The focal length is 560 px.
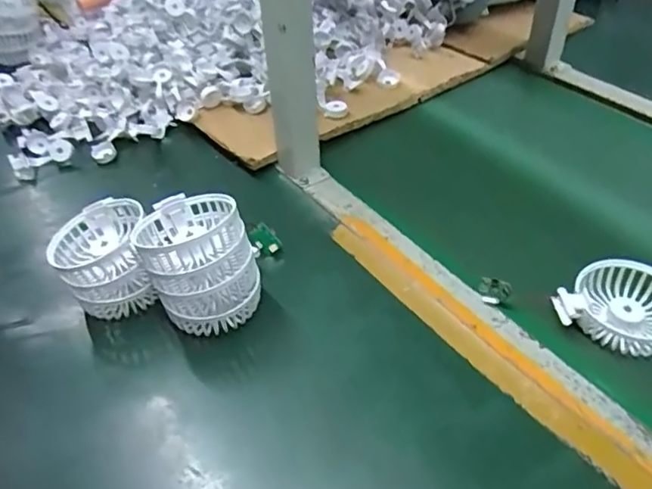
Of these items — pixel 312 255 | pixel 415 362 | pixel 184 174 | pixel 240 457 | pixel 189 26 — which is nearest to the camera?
pixel 240 457

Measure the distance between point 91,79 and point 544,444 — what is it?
0.714 metres

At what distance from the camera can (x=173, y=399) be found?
1.525 feet

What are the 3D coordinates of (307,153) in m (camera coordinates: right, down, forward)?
(-0.022, -0.108, 0.667)

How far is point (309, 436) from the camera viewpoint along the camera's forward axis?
426 mm

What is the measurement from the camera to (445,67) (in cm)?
83.1

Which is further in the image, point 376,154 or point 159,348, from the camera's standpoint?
point 376,154

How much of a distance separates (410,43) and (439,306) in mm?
523

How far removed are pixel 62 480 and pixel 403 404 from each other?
0.261 meters

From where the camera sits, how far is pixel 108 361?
0.498 m

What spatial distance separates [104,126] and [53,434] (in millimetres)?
423

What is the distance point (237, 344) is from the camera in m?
0.500

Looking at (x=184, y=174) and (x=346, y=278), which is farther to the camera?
(x=184, y=174)

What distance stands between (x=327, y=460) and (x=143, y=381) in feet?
0.584

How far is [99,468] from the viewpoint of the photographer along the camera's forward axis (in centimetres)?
42.0

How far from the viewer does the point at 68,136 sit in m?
0.722

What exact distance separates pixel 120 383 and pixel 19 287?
166mm

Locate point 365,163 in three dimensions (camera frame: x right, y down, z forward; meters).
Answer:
(0.052, -0.106, 0.731)

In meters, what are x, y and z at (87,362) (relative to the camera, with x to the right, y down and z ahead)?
(-0.213, 0.106, 0.500)

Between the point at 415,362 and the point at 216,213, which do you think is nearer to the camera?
the point at 415,362

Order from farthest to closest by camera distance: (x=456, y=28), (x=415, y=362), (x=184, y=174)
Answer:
(x=456, y=28) > (x=184, y=174) > (x=415, y=362)

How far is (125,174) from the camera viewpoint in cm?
69.4

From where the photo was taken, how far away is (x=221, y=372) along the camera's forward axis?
481 mm
